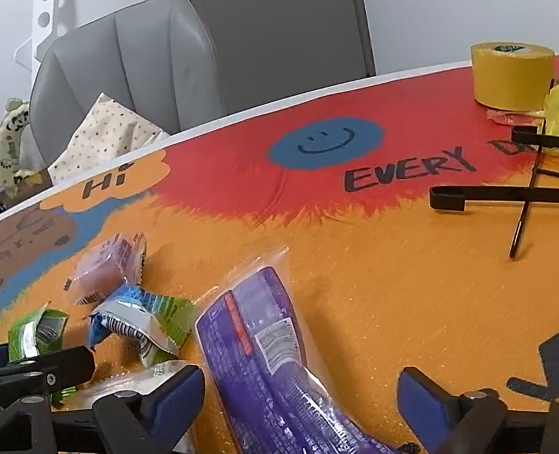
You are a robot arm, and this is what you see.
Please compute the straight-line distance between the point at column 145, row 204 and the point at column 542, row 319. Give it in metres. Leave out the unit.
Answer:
0.287
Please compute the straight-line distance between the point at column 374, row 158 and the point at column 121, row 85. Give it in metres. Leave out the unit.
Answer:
0.785
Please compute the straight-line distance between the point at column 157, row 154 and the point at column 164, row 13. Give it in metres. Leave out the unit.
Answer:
0.582
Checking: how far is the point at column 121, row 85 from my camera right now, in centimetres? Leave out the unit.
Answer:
89.7
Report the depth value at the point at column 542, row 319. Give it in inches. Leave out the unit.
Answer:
6.3
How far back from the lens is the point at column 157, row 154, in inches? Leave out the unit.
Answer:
16.4
